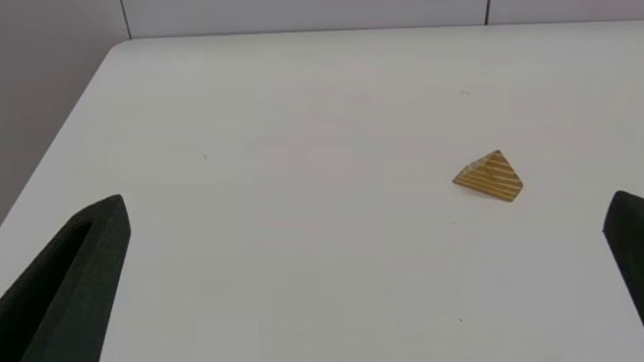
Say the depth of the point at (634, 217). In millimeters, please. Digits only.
114
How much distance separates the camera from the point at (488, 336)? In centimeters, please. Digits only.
36.2
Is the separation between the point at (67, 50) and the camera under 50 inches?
Yes.
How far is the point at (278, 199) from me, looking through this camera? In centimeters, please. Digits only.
48.1
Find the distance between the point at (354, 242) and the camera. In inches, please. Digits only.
17.2
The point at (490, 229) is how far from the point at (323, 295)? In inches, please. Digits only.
5.1
